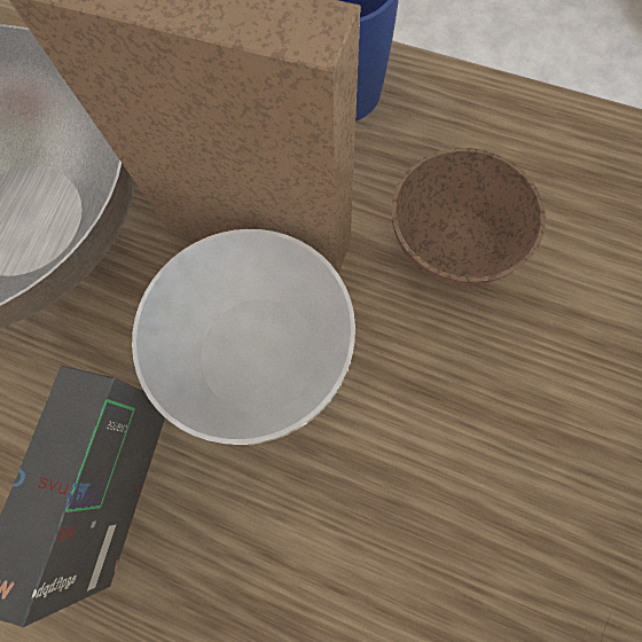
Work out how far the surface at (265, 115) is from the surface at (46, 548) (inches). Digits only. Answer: 8.5
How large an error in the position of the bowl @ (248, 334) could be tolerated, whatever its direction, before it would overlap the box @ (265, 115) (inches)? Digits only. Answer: 0.2
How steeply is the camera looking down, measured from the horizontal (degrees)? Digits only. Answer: 72
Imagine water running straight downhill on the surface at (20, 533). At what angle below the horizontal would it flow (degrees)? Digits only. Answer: 0
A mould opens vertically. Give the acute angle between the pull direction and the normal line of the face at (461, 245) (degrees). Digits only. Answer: 0
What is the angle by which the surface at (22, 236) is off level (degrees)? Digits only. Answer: 0
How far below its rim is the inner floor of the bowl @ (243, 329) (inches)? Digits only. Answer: 2.2
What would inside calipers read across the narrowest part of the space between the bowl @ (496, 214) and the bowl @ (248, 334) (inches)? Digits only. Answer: 1.9
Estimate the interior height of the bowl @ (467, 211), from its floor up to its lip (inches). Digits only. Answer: 1.6
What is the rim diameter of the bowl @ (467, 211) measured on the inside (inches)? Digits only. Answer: 3.6
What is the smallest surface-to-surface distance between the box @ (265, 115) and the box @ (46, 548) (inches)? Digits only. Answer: 4.7
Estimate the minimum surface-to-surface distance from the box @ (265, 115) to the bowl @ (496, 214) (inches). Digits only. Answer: 1.0
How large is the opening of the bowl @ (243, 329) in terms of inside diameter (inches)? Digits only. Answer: 4.8
